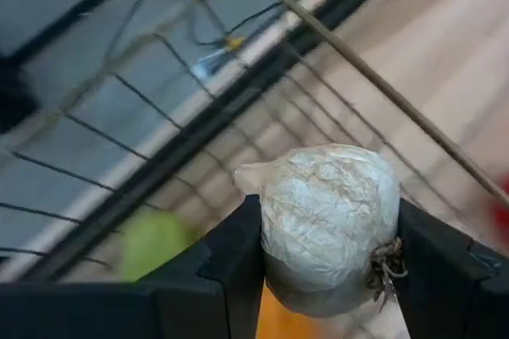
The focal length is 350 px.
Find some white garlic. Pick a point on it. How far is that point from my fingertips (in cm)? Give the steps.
Where the fingertips would meet: pixel (326, 210), depth: about 11.0 cm
White garlic: pixel (324, 222), depth: about 8.0 cm
Forward = object depth - fingertip depth = 8.0 - 11.0 = -3.0 cm
Right of the fingertips: about -0.3 cm
Down from the fingertips: about -0.2 cm
Total distance = sqrt(forward^2 + right^2 + down^2) = sqrt((-3.0)^2 + (-0.3)^2 + (-0.2)^2) = 3.0 cm
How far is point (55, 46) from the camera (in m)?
1.261
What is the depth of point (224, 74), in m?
0.271
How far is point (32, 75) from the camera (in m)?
1.238
